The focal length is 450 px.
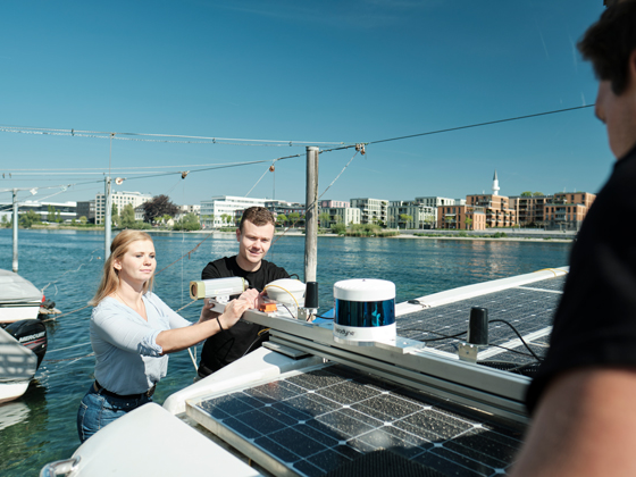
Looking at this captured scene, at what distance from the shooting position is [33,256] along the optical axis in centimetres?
4046

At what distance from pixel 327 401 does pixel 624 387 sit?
186cm

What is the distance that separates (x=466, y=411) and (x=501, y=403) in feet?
0.60

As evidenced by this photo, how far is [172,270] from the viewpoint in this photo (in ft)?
110

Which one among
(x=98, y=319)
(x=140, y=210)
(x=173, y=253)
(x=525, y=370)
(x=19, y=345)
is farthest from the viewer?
(x=140, y=210)

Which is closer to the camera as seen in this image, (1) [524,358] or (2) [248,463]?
(2) [248,463]

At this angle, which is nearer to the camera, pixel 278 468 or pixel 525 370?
pixel 278 468

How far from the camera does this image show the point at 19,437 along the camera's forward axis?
7.21 m

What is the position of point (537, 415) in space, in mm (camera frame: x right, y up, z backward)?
(254, -204, -524)

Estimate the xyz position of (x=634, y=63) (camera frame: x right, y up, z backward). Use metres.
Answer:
(0.40, 0.22, -0.58)

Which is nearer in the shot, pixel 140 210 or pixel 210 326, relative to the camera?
pixel 210 326

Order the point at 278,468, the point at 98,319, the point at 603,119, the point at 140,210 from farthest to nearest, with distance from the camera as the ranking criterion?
1. the point at 140,210
2. the point at 98,319
3. the point at 278,468
4. the point at 603,119

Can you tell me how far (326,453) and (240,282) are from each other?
1736 mm

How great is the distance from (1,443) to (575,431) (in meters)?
8.86

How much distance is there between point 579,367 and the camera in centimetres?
46

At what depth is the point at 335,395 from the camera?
2.23 m

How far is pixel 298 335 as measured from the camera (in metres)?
2.82

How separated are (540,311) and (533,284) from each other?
247cm

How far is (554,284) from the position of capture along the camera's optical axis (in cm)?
715

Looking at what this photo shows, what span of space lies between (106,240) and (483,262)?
139 ft

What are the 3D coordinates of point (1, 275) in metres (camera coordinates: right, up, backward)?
(-9.06, -1.06, -12.59)

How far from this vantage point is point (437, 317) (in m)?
4.50

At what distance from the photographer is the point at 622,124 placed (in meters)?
0.60
